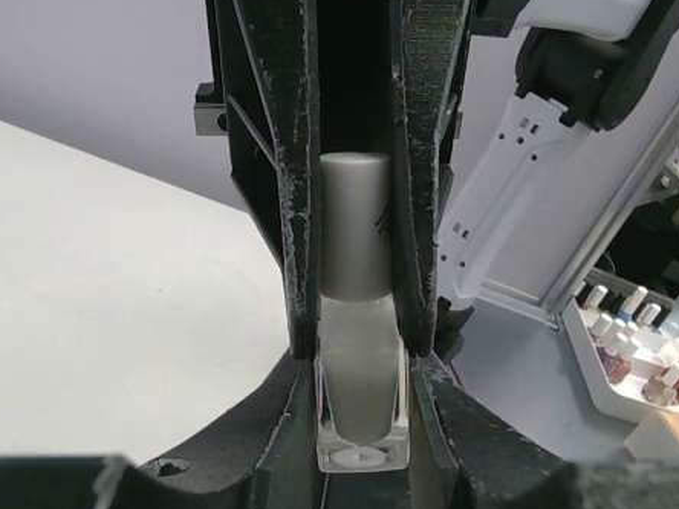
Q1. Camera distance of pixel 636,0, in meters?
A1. Roughly 0.405 meters from the viewpoint.

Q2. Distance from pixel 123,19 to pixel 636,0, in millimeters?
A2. Roughly 625 millimeters.

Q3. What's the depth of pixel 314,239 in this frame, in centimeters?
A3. 11.8 centimeters or so.

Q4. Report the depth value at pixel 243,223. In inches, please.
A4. It's 32.4 inches away.

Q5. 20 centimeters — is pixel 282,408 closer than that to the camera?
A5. Yes

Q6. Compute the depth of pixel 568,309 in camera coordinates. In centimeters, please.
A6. Somewhere near 88.4 centimeters.

